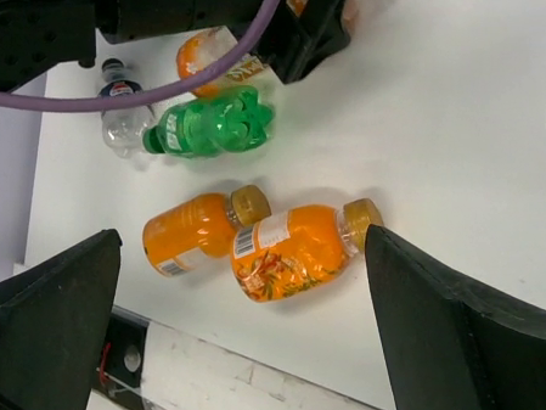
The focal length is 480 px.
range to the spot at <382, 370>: 375 mm
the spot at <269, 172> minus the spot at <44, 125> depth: -323 mm
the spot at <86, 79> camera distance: 702 mm
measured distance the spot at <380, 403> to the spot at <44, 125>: 678 mm
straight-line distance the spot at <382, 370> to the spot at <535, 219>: 157 mm
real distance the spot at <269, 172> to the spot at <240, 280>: 122 mm
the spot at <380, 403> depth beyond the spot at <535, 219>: 61 mm
